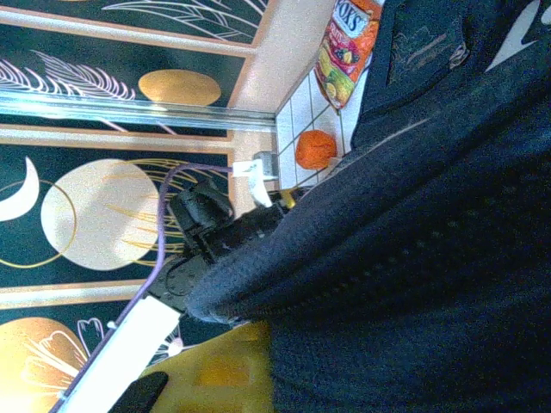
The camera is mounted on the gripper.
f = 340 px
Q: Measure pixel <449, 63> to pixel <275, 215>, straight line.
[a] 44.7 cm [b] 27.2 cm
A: b
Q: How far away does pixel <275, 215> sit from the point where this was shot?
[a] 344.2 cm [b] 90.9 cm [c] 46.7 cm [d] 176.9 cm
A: c
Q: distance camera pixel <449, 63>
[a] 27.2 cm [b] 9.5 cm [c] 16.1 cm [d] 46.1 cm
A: a
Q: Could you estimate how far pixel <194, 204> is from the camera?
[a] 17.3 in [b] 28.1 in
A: a
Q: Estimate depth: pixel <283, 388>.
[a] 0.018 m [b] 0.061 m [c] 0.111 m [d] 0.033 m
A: b
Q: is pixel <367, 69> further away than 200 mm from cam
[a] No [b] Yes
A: b
